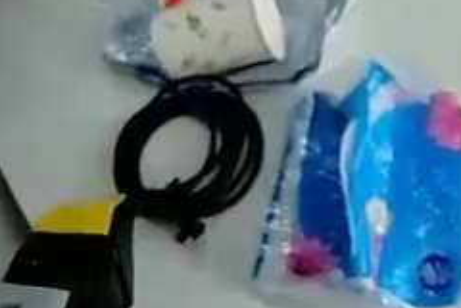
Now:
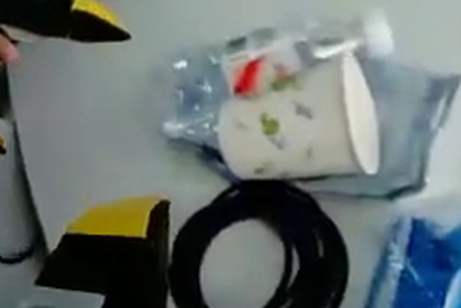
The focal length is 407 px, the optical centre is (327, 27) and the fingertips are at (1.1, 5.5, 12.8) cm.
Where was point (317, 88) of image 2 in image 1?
out of view
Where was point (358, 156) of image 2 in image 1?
[265, 41]
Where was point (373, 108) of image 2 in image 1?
[278, 10]
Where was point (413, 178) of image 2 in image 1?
[312, 60]
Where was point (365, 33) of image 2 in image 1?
out of view
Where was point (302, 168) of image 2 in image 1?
[222, 56]
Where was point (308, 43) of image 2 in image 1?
out of view
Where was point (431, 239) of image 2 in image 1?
[330, 108]
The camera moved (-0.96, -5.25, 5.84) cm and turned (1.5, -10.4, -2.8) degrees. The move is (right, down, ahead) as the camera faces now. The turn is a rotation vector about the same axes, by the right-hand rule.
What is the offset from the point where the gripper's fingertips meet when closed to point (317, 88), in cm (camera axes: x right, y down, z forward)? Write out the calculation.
Same point in image 1: out of view, so can't triangulate
Depth ~ 21.1 cm
Right of the camera = (x - centre x) * depth / focal length = (317 - 327) * 21.1 / 407 = -0.5 cm
Down from the camera = (y - centre y) * depth / focal length = (88 - 27) * 21.1 / 407 = 3.2 cm
From the fingertips = (right, down, depth) - fingertips = (-0.5, 3.2, 21.1) - (1.1, 5.5, 12.8) = (-1.6, -2.3, 8.3) cm
Between the fingers? no
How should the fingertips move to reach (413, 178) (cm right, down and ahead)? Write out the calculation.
Same point in image 1: (312, 60)
Lens distortion: too large to triangulate
Depth ~ 20.8 cm
Right of the camera ~ 4.7 cm
Down from the camera ~ 8.2 cm
From the fingertips = (right, down, depth) - fingertips = (4.7, 8.2, 20.8) - (1.1, 5.5, 12.8) = (3.6, 2.7, 8.0) cm
Between the fingers? no
